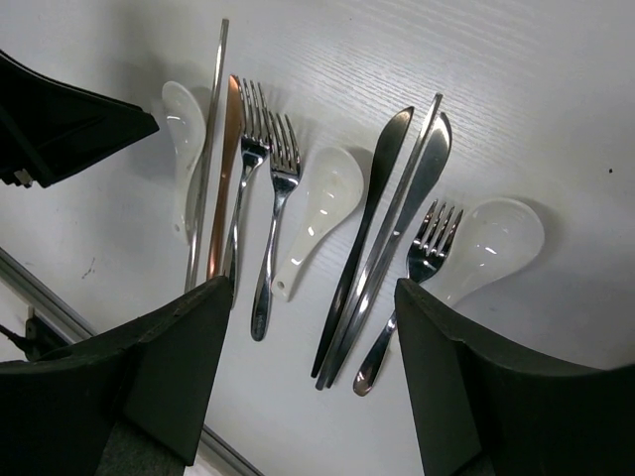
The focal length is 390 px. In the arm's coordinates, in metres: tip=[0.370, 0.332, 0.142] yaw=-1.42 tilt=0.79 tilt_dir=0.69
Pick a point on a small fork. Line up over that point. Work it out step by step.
Small fork: at (427, 255)
Where the gripper would land: (403, 230)
Gap right in the picture ~ 0.016 m
Gap up in the picture ~ -0.015 m
Picture right, in the arm's axes = (cos(yaw), sin(yaw)) = (cos(-1.42), sin(-1.42)) = (0.150, -0.989)
Picture up, in the arm's axes = (-sin(yaw), cos(yaw)) = (0.989, 0.150)
Move = gap right * picture right + gap up * picture up = 0.016 * (0.150, -0.989) + (-0.015) * (0.989, 0.150) = (-0.012, -0.018) m
Target = tip + move = (0.370, 0.332) + (-0.012, -0.018) = (0.358, 0.314) m
Length of the move = sqrt((-0.012)**2 + (-0.018)**2) = 0.022 m
Lined up before moving (within 0.02 m)? 0.022 >= 0.02, so no
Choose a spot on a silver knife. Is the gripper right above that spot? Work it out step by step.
Silver knife: at (438, 149)
Where the gripper would land: (403, 230)
Gap right in the picture ~ 0.019 m
Gap up in the picture ~ 0.052 m
Picture right, in the arm's axes = (cos(yaw), sin(yaw)) = (cos(-1.42), sin(-1.42)) = (0.150, -0.989)
Picture up, in the arm's axes = (-sin(yaw), cos(yaw)) = (0.989, 0.150)
Move = gap right * picture right + gap up * picture up = 0.019 * (0.150, -0.989) + 0.052 * (0.989, 0.150) = (0.054, -0.011) m
Target = tip + move = (0.370, 0.332) + (0.054, -0.011) = (0.424, 0.321) m
Length of the move = sqrt(0.054**2 + (-0.011)**2) = 0.055 m
Lined up (within 0.02 m)? 0.055 >= 0.02, so no
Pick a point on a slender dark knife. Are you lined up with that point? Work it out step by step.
Slender dark knife: at (393, 134)
Where the gripper would land: (403, 230)
Gap right in the picture ~ -0.009 m
Gap up in the picture ~ 0.060 m
Picture right, in the arm's axes = (cos(yaw), sin(yaw)) = (cos(-1.42), sin(-1.42)) = (0.150, -0.989)
Picture up, in the arm's axes = (-sin(yaw), cos(yaw)) = (0.989, 0.150)
Move = gap right * picture right + gap up * picture up = -0.009 * (0.150, -0.989) + 0.060 * (0.989, 0.150) = (0.058, 0.018) m
Target = tip + move = (0.370, 0.332) + (0.058, 0.018) = (0.428, 0.350) m
Length of the move = sqrt(0.058**2 + 0.018**2) = 0.061 m
Lined up (within 0.02 m)? 0.061 >= 0.02, so no
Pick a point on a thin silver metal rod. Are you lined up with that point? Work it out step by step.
Thin silver metal rod: at (205, 158)
Where the gripper would land: (403, 230)
Gap right in the picture ~ -0.164 m
Gap up in the picture ~ 0.044 m
Picture right, in the arm's axes = (cos(yaw), sin(yaw)) = (cos(-1.42), sin(-1.42)) = (0.150, -0.989)
Picture up, in the arm's axes = (-sin(yaw), cos(yaw)) = (0.989, 0.150)
Move = gap right * picture right + gap up * picture up = -0.164 * (0.150, -0.989) + 0.044 * (0.989, 0.150) = (0.019, 0.169) m
Target = tip + move = (0.370, 0.332) + (0.019, 0.169) = (0.389, 0.501) m
Length of the move = sqrt(0.019**2 + 0.169**2) = 0.170 m
Lined up (within 0.02 m)? 0.170 >= 0.02, so no
